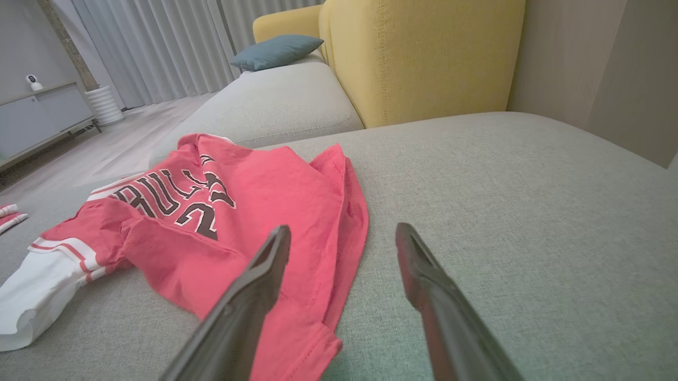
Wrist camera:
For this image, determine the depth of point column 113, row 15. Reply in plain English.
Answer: Somewhere near 291.1 cm.
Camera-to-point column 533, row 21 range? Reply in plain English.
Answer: 47.5 cm, roughly.
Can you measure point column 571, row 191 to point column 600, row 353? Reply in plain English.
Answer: My estimate is 15.9 cm.
